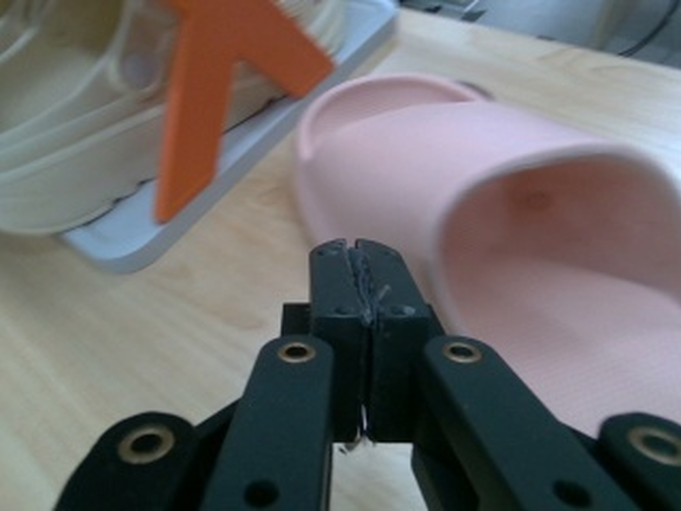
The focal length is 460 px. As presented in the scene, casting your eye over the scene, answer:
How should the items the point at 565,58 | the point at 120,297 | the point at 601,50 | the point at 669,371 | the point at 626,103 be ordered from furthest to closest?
the point at 601,50
the point at 565,58
the point at 626,103
the point at 120,297
the point at 669,371

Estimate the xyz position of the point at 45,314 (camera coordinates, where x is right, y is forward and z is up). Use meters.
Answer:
(-0.139, 0.209, -0.028)

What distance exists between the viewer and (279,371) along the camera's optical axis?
0.221ft

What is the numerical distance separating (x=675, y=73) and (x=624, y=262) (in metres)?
0.150

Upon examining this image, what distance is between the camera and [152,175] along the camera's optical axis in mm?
235

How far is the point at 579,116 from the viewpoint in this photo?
9.85 inches

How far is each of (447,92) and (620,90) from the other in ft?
0.332

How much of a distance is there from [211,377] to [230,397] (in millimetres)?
12

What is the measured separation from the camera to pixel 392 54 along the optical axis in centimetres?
30.3

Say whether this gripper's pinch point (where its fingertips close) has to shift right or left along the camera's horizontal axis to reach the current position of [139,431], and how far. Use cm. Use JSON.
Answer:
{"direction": "left", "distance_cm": 2.8}

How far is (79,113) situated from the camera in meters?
0.196

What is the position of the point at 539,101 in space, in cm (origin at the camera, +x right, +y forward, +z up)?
(10.9, 26.0, 8.5)

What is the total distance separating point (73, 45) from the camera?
243mm

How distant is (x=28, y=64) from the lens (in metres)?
0.230

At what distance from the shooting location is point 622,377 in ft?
0.524

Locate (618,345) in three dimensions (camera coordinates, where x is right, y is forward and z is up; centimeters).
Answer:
(9.8, 16.9, -3.2)

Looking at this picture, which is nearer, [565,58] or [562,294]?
[562,294]

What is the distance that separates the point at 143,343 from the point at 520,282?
0.158m

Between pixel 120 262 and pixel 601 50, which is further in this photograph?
pixel 601 50

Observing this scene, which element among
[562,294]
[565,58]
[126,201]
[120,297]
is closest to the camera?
[562,294]

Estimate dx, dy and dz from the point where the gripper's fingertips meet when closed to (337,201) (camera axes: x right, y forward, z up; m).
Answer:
(-0.004, 0.076, 0.028)

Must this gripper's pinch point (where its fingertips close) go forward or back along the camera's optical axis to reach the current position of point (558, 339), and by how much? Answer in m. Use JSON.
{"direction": "forward", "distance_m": 0.060}

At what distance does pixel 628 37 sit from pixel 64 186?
1.582m

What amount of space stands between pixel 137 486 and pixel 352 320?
4.0cm

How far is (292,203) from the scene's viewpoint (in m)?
0.234

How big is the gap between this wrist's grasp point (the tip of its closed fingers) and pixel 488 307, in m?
0.089

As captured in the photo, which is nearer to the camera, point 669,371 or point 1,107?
point 669,371
